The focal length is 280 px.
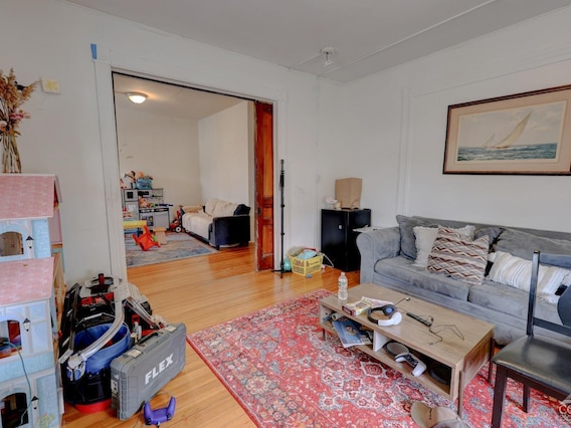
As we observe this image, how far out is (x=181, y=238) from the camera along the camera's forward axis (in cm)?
606

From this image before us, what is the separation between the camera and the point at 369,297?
2.23 m

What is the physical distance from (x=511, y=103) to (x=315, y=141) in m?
2.22

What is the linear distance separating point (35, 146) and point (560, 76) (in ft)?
15.1

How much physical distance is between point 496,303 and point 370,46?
2.84 meters

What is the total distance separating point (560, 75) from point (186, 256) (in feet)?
16.4

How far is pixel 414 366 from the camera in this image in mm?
1737

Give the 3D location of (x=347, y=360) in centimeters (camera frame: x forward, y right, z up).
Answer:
(208, 45, -107)

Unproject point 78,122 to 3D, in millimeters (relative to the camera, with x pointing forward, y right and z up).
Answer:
(2444, -1845, 820)

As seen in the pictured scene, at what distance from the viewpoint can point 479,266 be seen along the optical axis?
252 centimetres

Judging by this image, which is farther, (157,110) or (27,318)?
(157,110)

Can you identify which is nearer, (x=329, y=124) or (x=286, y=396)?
(x=286, y=396)

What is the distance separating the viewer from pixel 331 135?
4380mm

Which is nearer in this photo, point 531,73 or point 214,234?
point 531,73

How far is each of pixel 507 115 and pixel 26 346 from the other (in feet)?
13.5

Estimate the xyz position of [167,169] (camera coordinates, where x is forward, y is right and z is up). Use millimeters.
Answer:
(7278, -3106, 1173)

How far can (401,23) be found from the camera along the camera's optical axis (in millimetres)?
2735

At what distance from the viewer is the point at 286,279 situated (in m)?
3.71

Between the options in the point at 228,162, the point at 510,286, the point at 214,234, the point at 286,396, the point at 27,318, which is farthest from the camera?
the point at 228,162

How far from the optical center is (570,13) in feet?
8.20

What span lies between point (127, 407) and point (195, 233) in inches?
189

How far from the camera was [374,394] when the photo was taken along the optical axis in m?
1.77

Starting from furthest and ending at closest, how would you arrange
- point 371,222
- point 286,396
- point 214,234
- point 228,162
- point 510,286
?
point 228,162 > point 214,234 > point 371,222 > point 510,286 > point 286,396
